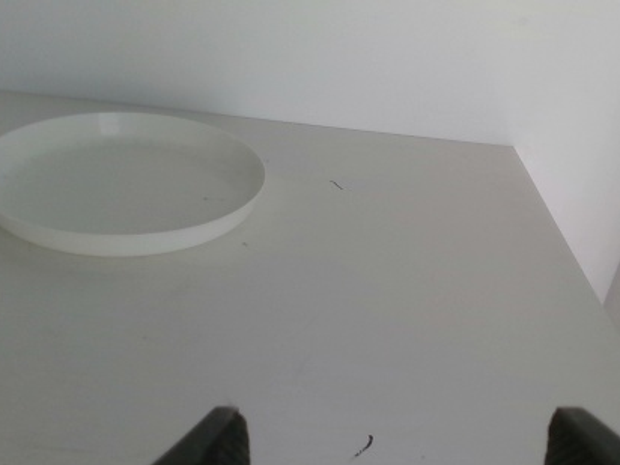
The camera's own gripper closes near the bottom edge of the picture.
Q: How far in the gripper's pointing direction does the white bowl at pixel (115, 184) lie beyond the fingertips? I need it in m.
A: 0.372 m more.
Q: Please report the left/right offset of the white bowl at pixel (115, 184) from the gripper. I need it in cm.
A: Around 18.5 cm to the left.
